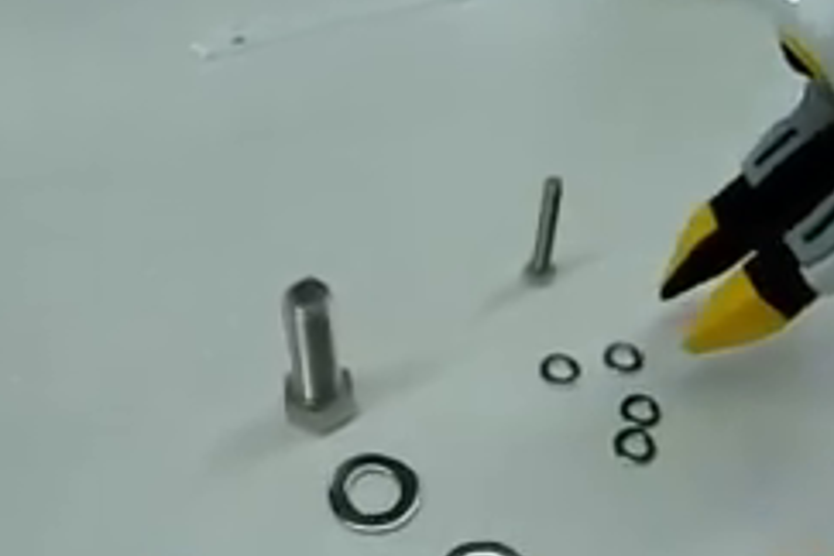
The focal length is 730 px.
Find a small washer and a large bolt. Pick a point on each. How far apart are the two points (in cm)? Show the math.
Small washer: pixel (365, 465), depth: about 28.9 cm
Large bolt: pixel (320, 386), depth: about 29.1 cm
Gap in the image plane: about 3.7 cm
Depth gap = 29.1 - 28.9 = 0.2 cm
Straight-line distance = sqrt(gap in the image plane^2 + depth gap^2) = sqrt(3.7^2 + 0.2^2) = 3.7 cm
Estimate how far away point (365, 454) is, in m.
0.292
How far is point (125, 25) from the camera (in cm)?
63.4
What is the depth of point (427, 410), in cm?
31.4
